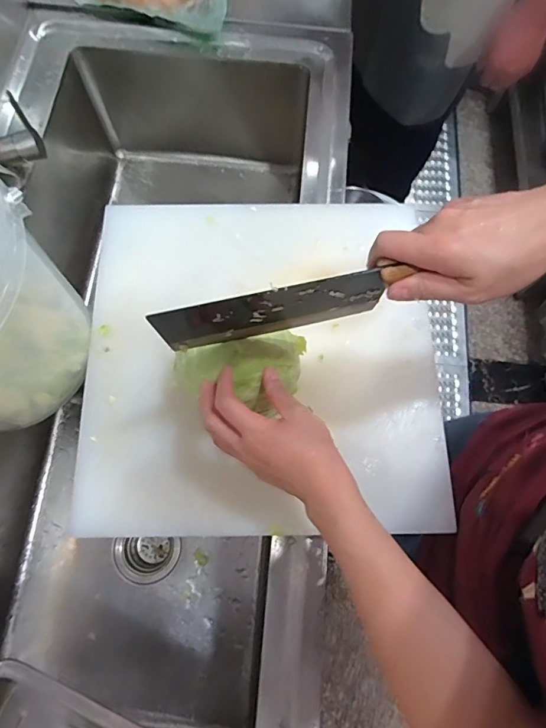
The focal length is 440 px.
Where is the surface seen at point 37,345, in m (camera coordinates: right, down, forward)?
(-0.291, -0.022, 0.543)

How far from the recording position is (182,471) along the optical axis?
1.669ft

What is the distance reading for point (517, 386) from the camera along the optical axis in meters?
1.40

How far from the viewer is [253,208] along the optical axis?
0.61 meters

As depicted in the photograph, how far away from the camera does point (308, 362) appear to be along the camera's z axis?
1.780ft

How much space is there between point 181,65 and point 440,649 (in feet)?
3.00

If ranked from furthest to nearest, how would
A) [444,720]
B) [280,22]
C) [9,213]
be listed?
[280,22] > [9,213] > [444,720]

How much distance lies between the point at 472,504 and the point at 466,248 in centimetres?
30.5

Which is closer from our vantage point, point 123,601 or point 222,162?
point 123,601

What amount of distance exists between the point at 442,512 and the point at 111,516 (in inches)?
14.57

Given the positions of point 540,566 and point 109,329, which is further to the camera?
point 109,329

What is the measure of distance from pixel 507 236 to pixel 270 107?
0.69 m

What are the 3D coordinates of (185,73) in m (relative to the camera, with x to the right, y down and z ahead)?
(-0.159, -0.527, 0.797)

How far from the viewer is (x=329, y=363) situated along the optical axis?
1.792 ft

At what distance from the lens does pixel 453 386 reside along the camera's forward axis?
1.39 metres

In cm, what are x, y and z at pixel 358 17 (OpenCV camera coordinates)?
(17.7, -71.4, 90.4)

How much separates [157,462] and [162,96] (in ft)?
2.37

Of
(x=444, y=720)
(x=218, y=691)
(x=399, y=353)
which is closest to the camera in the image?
(x=444, y=720)

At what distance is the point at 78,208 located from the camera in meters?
0.85

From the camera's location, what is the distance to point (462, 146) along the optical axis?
1.72 m

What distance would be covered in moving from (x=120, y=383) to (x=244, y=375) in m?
0.20

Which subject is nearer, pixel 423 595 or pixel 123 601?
pixel 423 595

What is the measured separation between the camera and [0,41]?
31.36 inches
